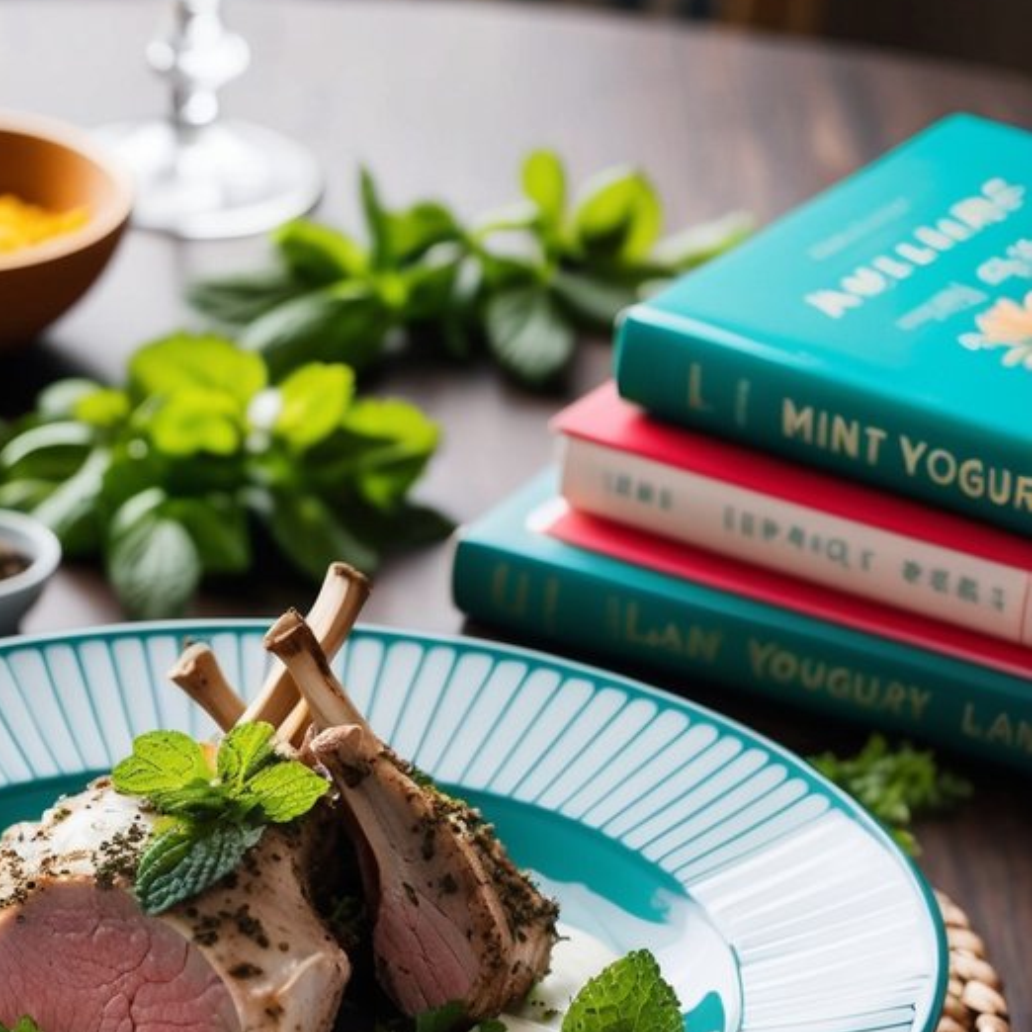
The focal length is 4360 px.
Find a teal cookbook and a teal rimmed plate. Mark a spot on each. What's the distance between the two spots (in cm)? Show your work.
Teal cookbook: pixel (722, 631), depth ~ 104.8 cm
Teal rimmed plate: pixel (66, 710), depth ~ 97.4 cm
Offset in the image plane ~ 15.6 cm
Depth offset = 104.8 - 97.4 = 7.4 cm
Straight-line distance = sqrt(offset in the image plane**2 + depth offset**2) = sqrt(15.6**2 + 7.4**2) = 17.3 cm
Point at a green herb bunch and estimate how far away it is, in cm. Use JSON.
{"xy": [182, 467], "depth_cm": 109.6}
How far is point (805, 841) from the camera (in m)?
0.919
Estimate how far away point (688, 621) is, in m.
1.053
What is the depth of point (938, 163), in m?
1.136
